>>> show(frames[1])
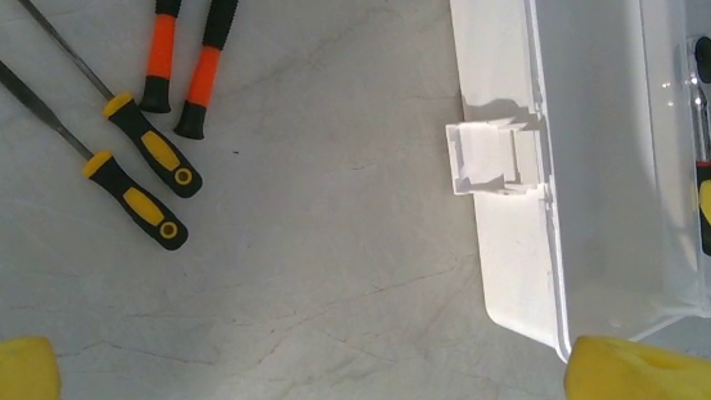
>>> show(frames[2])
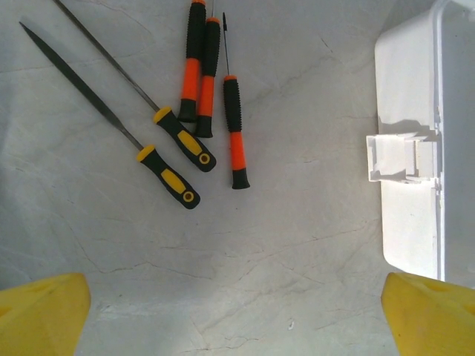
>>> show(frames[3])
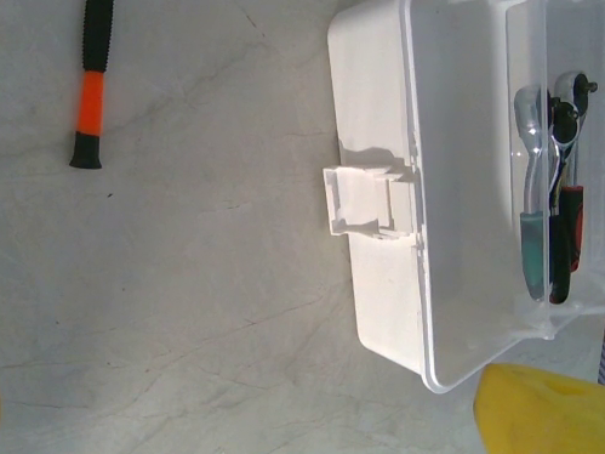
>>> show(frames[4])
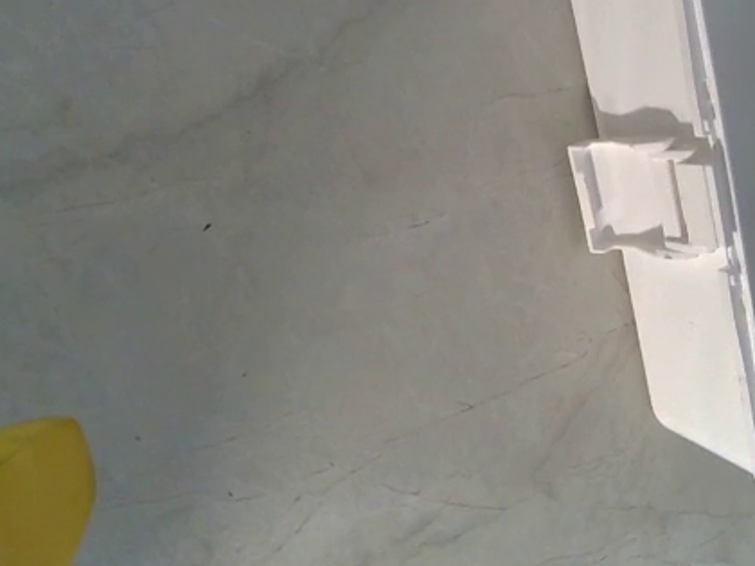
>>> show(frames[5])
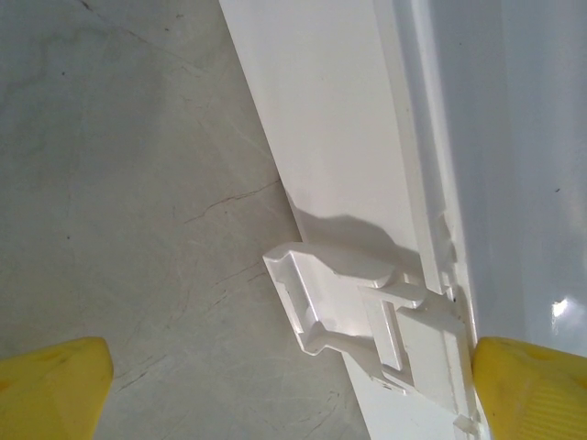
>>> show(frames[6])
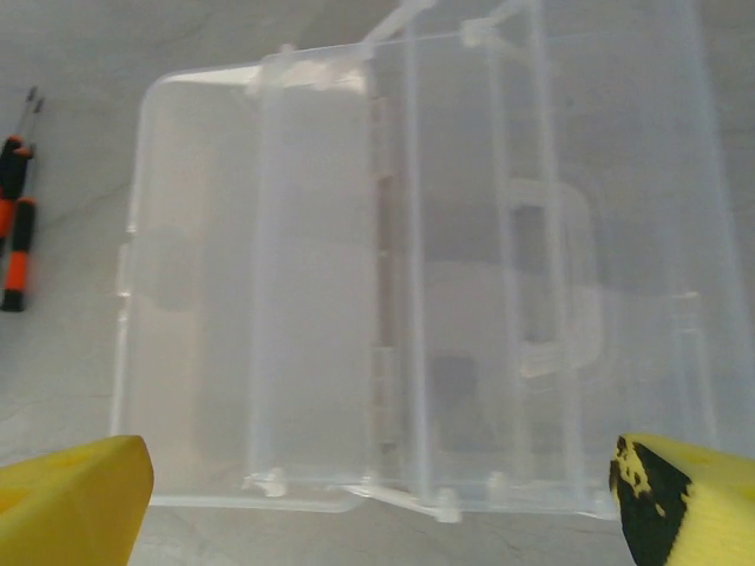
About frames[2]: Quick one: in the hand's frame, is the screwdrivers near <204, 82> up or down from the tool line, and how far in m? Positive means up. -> +0.040
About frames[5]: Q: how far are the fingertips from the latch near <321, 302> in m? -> 0.038
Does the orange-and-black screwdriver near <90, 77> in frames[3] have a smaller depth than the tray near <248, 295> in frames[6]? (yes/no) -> Yes
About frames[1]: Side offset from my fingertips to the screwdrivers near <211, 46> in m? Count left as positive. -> +0.051
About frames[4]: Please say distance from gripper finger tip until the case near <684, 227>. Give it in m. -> 0.191
